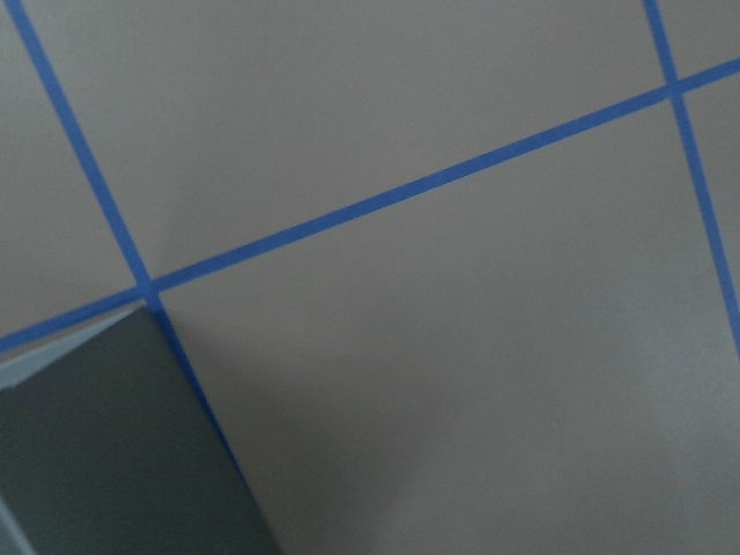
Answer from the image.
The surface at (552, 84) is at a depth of 37.6 centimeters.
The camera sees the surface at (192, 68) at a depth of 35.3 centimeters.
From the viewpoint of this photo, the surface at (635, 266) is 40.0 centimeters away.
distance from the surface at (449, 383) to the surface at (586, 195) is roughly 16.9 centimeters
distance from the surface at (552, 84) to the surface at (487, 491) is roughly 30.7 centimeters
